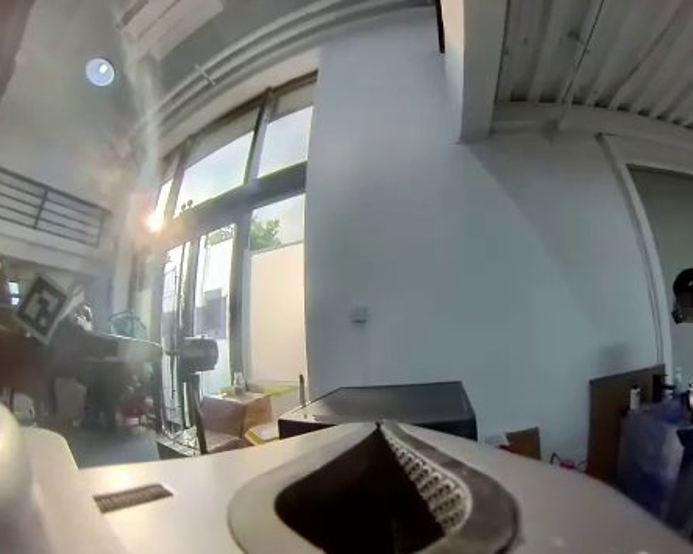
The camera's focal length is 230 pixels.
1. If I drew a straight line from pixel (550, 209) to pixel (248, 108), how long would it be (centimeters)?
401.4 cm or so.
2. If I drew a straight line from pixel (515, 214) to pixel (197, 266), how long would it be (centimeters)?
307.9 cm or so.
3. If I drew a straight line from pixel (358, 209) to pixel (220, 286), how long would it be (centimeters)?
166.5 cm or so.
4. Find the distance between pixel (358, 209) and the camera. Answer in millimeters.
Somewhere near 1615 mm.
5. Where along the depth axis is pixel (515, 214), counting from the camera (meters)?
The camera is 1.230 m from pixel (515, 214).
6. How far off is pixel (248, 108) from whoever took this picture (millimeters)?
Depth: 3194 mm.
